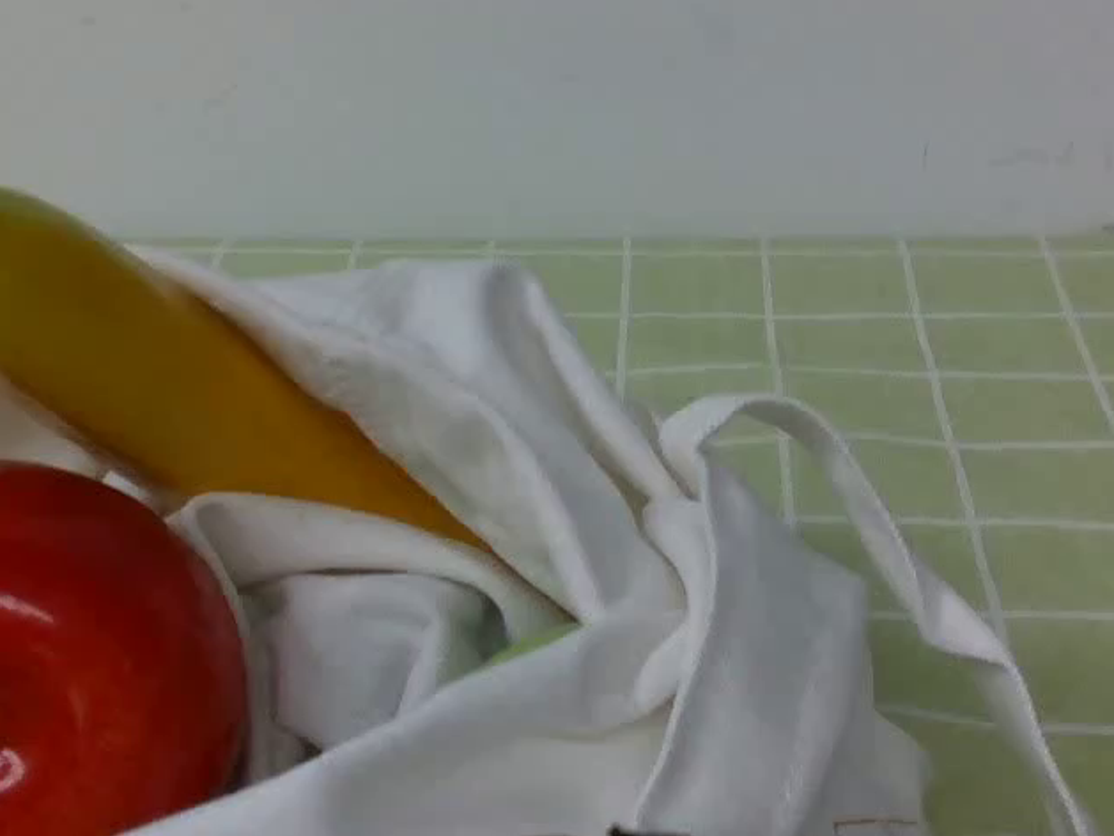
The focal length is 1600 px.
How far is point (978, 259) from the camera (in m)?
0.520
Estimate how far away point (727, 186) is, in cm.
53.6
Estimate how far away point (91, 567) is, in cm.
25.4
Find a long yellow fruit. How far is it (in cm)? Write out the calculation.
Pixel: (100, 335)
Endpoints: (107, 457), (217, 312)
Span in the image = √((217 − 107)² + (457 − 312)²) = 182 px
True span ≈ 3.4 cm
Distance from the camera = focal length × true span ÷ span in the image = 1600 × 3.4 ÷ 182 = 29.9 cm
